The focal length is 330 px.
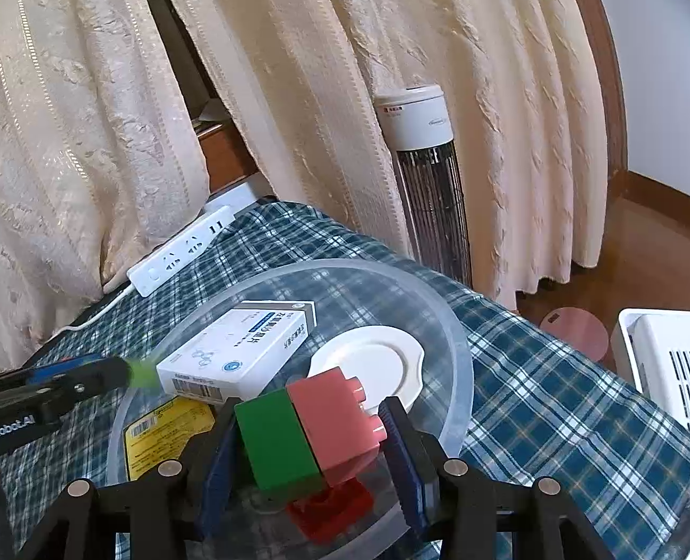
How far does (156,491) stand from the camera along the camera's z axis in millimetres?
55

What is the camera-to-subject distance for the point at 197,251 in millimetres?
452

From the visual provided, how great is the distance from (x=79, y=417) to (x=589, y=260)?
4.960 ft

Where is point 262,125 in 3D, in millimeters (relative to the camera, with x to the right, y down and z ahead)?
(-130, -261, 496)

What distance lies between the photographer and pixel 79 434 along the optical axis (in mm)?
211

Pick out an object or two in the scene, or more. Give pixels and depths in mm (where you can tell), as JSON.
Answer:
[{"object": "white basket", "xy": [687, 423]}, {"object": "tower heater", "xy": [425, 173], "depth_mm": 534}, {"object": "green-and-pink brick", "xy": [310, 436], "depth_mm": 89}]

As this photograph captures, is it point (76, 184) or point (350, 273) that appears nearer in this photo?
point (350, 273)

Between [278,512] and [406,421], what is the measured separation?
94 millimetres

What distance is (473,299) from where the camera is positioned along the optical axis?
209 mm

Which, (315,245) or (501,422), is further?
(315,245)

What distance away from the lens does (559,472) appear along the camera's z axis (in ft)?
0.34

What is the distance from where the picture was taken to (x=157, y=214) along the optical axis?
0.38 meters

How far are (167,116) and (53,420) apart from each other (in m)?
0.41

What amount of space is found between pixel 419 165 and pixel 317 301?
1.197 feet

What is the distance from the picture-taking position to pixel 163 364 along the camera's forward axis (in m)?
0.17

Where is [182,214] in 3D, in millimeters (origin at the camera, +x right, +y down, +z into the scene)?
(-225, -98, 418)

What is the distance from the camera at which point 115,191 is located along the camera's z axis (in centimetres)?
43.1

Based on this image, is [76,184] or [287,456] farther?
[76,184]
